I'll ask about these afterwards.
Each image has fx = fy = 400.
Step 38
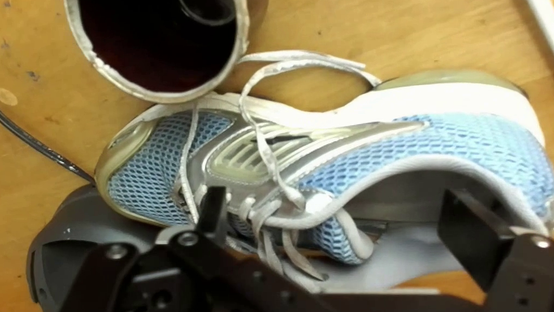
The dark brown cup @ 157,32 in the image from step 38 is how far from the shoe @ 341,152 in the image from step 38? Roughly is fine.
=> around 12 centimeters
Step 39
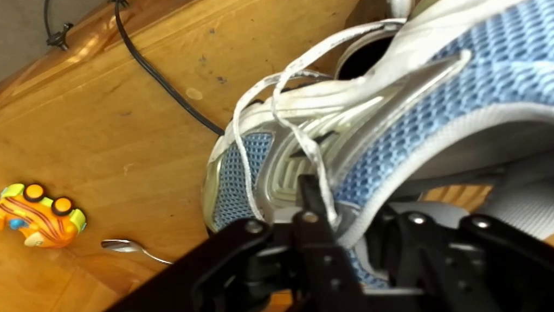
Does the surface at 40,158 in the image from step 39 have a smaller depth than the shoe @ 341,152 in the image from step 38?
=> no
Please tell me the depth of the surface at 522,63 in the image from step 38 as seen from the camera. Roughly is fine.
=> around 22 centimeters
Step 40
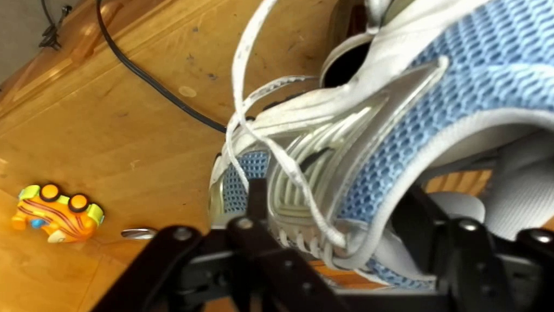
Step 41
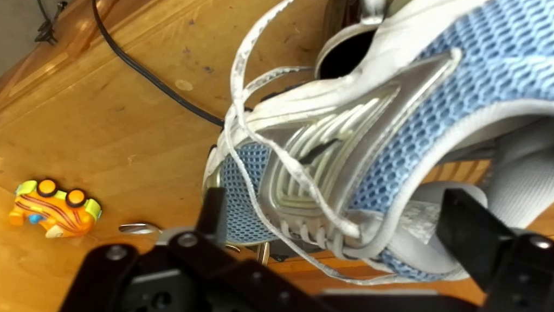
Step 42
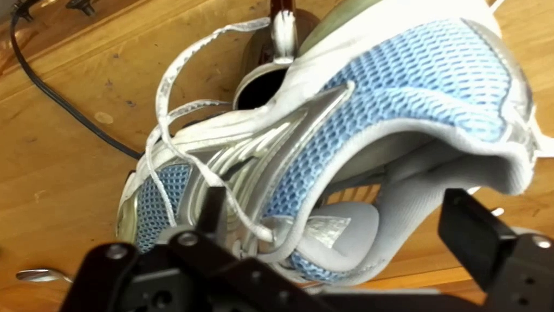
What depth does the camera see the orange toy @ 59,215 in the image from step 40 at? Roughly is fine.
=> around 58 centimeters
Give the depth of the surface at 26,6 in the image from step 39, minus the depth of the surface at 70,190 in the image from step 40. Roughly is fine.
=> 67 centimeters
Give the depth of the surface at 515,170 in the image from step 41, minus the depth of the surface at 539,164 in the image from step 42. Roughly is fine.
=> -23 centimeters
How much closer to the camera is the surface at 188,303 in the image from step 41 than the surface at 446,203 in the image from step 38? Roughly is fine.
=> 4 centimeters
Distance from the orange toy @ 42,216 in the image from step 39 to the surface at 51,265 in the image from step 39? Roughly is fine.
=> around 18 centimeters
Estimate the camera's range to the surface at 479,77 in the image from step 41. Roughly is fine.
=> around 14 centimeters
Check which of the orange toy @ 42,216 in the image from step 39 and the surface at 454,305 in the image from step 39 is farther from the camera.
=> the orange toy @ 42,216 in the image from step 39
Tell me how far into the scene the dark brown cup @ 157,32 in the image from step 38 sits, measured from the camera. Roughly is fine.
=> around 21 centimeters
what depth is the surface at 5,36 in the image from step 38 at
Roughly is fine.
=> around 27 centimeters
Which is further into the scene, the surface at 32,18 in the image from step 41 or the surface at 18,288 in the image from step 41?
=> the surface at 32,18 in the image from step 41
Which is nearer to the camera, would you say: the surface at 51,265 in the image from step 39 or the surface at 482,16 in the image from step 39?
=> the surface at 482,16 in the image from step 39
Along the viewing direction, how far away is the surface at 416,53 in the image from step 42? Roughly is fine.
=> around 16 centimeters
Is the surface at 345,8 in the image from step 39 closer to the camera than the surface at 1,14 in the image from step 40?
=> yes
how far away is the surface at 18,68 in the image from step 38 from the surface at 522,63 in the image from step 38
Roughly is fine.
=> around 33 centimeters
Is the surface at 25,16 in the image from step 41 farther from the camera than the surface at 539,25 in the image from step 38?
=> yes
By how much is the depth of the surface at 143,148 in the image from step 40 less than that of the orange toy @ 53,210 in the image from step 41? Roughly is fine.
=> 11 centimeters
